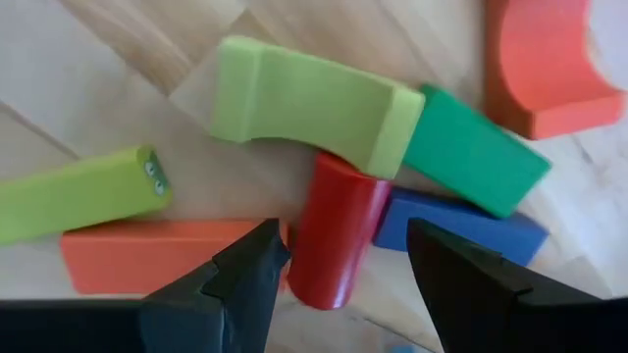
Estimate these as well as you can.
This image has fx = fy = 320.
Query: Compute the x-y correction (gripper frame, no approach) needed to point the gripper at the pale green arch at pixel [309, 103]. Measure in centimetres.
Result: It's 1.4 centimetres to the left and 4.3 centimetres up.
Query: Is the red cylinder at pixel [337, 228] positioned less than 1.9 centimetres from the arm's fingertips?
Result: Yes.
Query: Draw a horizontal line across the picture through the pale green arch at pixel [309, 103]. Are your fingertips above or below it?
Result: In the picture, the fingertips are below the pale green arch at pixel [309, 103].
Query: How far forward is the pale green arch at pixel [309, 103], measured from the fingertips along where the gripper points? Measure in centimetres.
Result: I'd say 0.6 centimetres.
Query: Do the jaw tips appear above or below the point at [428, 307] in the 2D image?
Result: The jaw tips appear above the point at [428, 307] in the 2D image.
